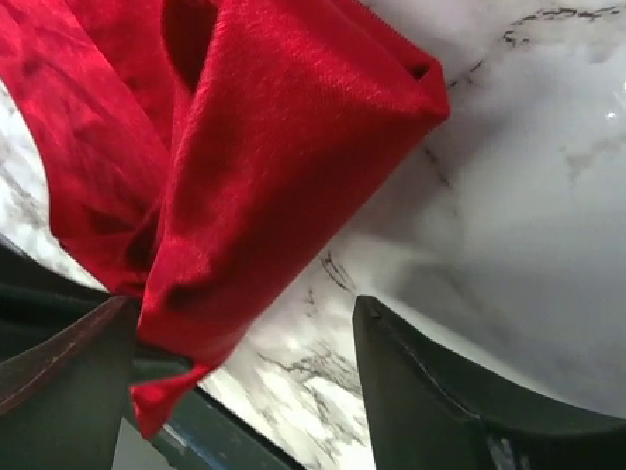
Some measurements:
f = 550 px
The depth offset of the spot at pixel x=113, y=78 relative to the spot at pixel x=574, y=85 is 0.105 m.
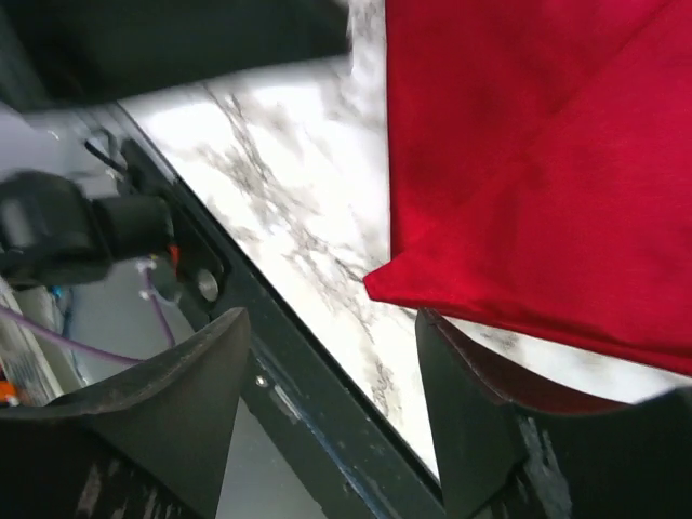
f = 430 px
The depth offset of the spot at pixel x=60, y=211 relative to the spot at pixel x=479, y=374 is 0.234 m.
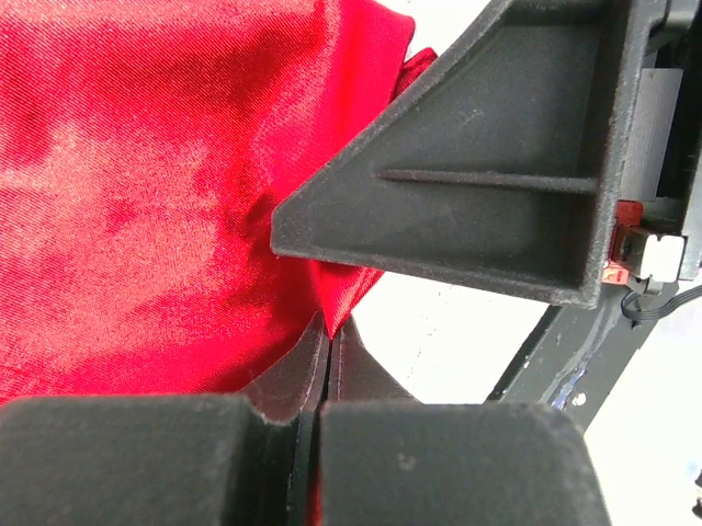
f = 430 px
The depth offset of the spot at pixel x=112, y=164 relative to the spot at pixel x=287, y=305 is -0.034 m.
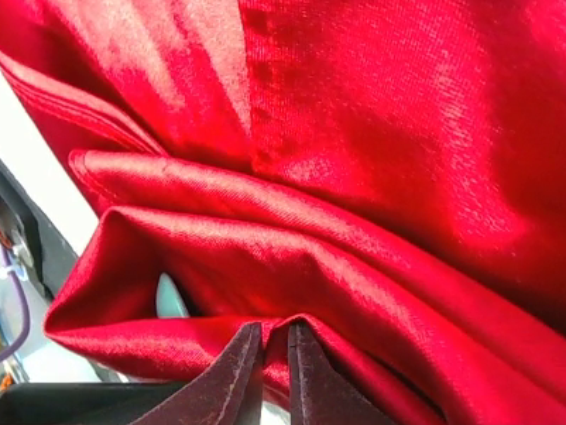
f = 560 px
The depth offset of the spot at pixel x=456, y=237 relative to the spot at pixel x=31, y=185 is -0.236 m.
